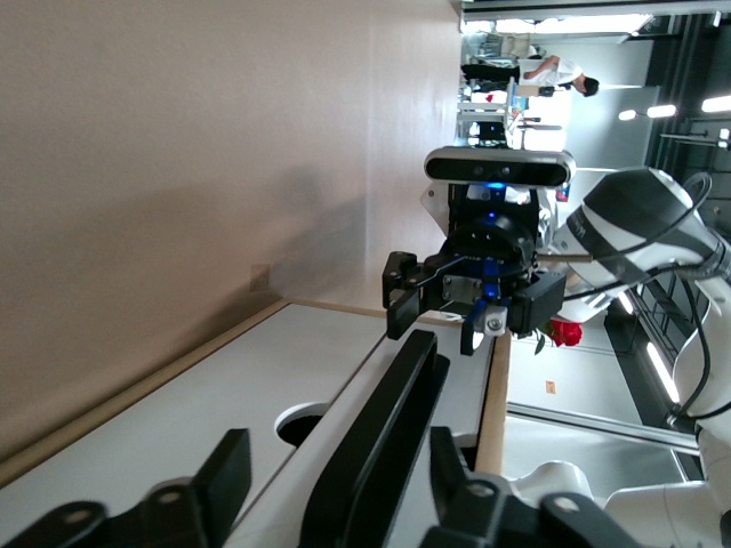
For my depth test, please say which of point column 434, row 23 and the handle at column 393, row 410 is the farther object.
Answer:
Probably point column 434, row 23.
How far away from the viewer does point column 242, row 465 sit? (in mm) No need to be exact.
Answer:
Roughly 148 mm.
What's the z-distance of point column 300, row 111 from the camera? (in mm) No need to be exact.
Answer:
Somewhere near 408 mm.
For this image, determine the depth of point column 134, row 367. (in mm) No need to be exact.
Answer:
The depth is 255 mm.
